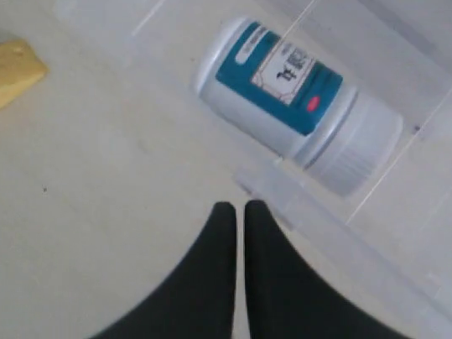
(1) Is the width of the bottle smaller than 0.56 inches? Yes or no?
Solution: No.
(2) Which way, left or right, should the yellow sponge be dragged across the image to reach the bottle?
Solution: Right.
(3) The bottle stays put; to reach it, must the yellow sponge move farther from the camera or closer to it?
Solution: Closer.
